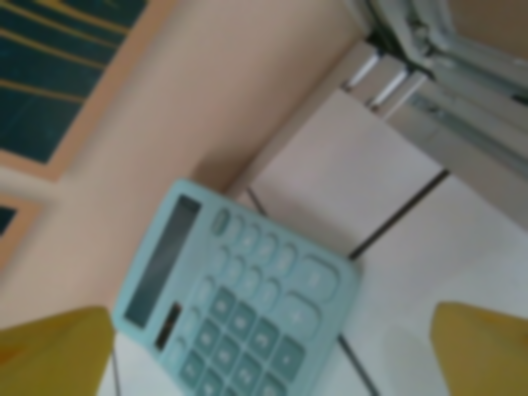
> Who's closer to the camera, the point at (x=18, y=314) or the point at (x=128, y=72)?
the point at (x=128, y=72)
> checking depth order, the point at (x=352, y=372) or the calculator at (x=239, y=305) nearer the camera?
the point at (x=352, y=372)
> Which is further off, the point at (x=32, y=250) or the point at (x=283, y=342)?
the point at (x=32, y=250)
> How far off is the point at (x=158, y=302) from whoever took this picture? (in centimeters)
22.4 cm
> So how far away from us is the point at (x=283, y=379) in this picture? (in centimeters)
16.5 cm
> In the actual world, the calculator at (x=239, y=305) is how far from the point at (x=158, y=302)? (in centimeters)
6.9 cm
